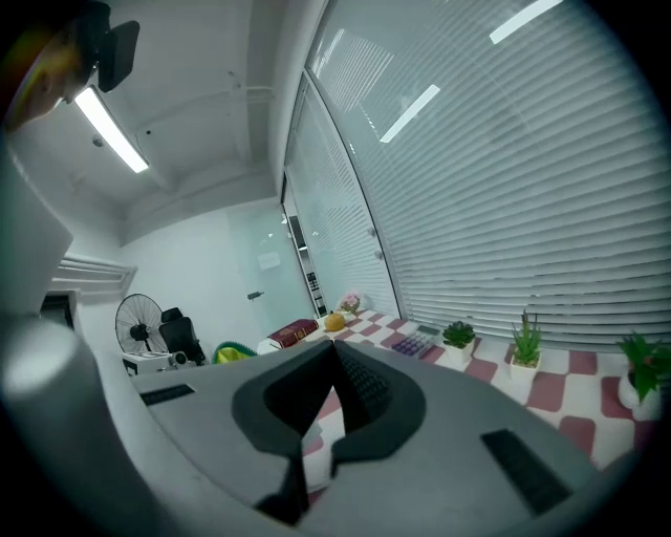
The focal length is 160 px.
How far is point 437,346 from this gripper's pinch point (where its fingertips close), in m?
0.41

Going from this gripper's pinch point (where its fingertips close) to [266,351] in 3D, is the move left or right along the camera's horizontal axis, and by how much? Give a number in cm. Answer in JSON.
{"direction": "left", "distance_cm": 31.4}

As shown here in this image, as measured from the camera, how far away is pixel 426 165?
0.35m

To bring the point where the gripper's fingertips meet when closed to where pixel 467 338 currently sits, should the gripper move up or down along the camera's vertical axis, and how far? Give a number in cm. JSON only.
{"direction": "down", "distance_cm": 10.4}

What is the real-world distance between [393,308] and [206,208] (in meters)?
2.94

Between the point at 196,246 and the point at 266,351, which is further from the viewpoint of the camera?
the point at 196,246

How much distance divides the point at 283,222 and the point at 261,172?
1.08m

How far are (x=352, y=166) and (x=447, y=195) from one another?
419 millimetres

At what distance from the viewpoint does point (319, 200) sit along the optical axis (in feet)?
3.45

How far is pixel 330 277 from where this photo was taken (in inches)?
49.95

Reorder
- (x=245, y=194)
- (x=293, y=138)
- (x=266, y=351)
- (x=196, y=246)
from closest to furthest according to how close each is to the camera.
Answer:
(x=266, y=351) < (x=293, y=138) < (x=196, y=246) < (x=245, y=194)

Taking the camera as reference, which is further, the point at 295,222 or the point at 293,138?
the point at 295,222

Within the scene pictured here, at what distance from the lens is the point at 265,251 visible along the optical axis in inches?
89.42

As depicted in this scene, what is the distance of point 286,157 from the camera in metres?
1.46

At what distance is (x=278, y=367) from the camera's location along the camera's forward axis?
0.07 m

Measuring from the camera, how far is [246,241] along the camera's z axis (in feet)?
7.21

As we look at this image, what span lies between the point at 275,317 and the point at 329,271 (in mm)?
1448

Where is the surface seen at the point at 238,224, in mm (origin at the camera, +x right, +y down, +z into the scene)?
(-1500, -634, 2186)

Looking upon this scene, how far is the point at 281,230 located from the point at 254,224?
436mm

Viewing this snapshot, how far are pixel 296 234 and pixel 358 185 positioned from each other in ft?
6.68

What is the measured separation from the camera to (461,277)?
1.188 feet

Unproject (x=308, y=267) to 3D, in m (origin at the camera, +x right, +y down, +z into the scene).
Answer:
(-0.431, 0.032, 2.508)

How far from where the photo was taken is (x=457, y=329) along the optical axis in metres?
0.29

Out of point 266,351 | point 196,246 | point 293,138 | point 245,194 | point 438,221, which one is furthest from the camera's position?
point 245,194

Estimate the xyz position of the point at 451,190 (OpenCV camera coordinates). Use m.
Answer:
(0.287, -0.188, 0.320)

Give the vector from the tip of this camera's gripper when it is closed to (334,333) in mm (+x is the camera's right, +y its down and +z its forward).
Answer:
(4, 244, 563)
